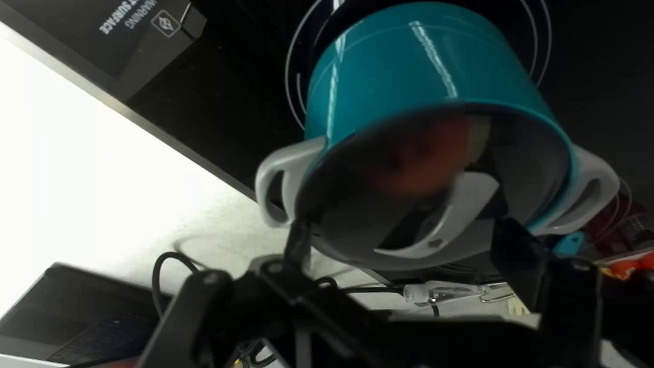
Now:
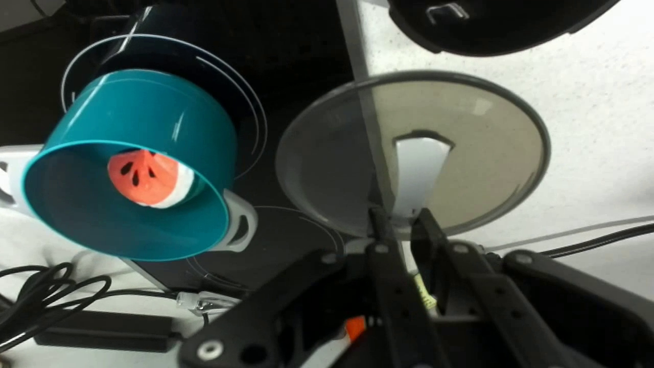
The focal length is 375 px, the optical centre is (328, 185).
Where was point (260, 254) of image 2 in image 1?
hidden
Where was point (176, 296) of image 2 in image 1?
[401, 290]
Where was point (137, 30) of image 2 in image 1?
out of view
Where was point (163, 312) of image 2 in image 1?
[383, 306]
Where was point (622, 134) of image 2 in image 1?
out of view
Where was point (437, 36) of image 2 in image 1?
out of view
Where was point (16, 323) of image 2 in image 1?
hidden
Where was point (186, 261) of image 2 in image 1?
hidden
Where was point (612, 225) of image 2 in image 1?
out of view
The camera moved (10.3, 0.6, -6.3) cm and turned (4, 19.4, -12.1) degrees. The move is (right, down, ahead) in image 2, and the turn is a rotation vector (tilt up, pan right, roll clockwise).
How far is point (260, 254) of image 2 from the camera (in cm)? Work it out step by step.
Same point in image 1: hidden, so can't triangulate
Depth: about 43.2 cm
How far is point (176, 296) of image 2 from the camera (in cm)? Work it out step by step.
Same point in image 1: (401, 290)
Lens distortion: small
Corrected for the turn = (401, 290) rotated by (-4, -19.4, 12.1) degrees = (247, 319)
Disparity in x = 247 - 176 = 71 px
Pixels from centre = 247 - 328 = -81 px
Depth = (focal length * move right - pixels from centre * move ahead) / disparity = (375 * 10.3 - (-81) * (-6.3)) / 71 = (3862.5 - 510.3) / 71 = 3352.2 / 71 = 47.2 cm
